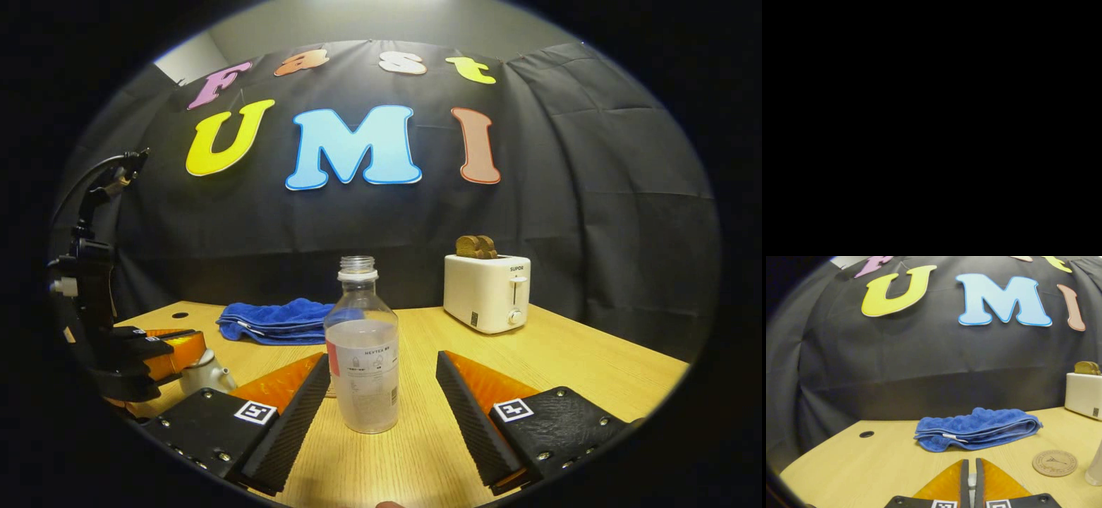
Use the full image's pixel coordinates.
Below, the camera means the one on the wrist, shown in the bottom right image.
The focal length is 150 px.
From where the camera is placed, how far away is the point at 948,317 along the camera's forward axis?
0.501 metres

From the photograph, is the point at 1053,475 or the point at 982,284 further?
the point at 982,284

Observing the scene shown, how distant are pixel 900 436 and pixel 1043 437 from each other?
42.3cm

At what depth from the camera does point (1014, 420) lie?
0.327 metres

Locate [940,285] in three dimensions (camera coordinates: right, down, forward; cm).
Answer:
(-0.7, -45.9, 49.8)

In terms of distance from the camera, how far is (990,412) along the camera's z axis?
442 millimetres

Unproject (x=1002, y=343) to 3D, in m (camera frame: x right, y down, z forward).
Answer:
(0.237, -0.162, 0.472)

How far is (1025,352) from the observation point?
458mm

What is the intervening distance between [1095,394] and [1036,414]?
245 mm

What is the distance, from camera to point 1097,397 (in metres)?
0.241

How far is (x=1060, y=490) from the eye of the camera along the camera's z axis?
0.096 m

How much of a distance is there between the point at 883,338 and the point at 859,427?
1.359 ft

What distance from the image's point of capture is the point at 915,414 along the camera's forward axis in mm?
559

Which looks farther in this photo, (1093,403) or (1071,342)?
(1071,342)

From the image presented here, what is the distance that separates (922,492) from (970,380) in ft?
1.508

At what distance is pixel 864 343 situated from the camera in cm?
56.4

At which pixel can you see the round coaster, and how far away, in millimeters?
(1055, 463), 160 millimeters

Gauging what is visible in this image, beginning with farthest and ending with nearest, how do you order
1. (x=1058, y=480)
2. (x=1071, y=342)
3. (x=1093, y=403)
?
(x=1071, y=342) > (x=1093, y=403) > (x=1058, y=480)
